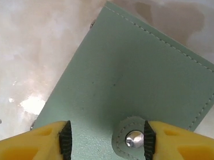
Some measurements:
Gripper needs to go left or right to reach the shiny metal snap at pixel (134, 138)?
right

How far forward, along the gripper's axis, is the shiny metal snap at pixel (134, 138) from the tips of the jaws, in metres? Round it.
0.01 m

